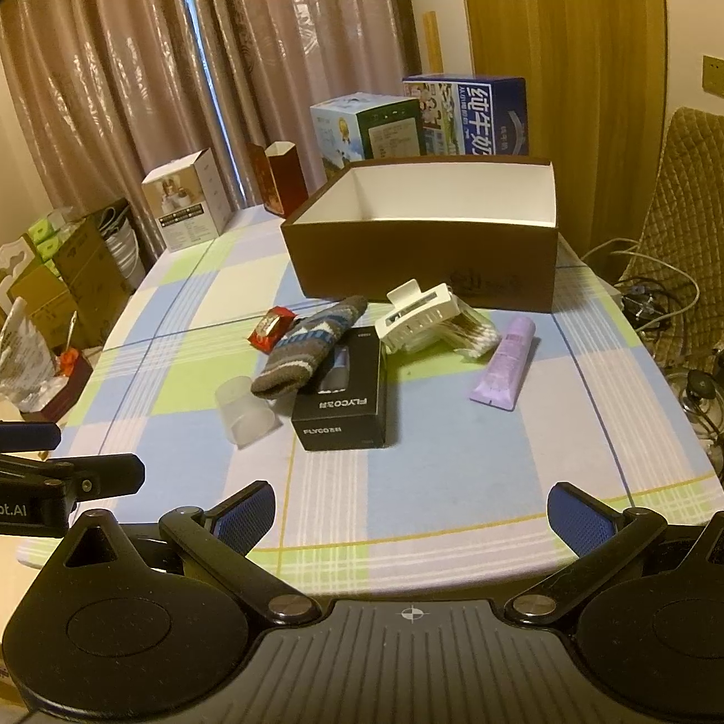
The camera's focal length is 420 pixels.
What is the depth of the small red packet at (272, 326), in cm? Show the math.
Physical size ≈ 6.4 cm
Edges: (256, 348), (287, 309)
Size in pixels = √((287 - 256)² + (348 - 309)²) = 50 px
Distance = focal length × physical size / size in pixels = 420 × 6.4 / 50 = 53.8 cm
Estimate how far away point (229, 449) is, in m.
0.41
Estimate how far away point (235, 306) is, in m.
0.59
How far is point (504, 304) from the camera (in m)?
0.49
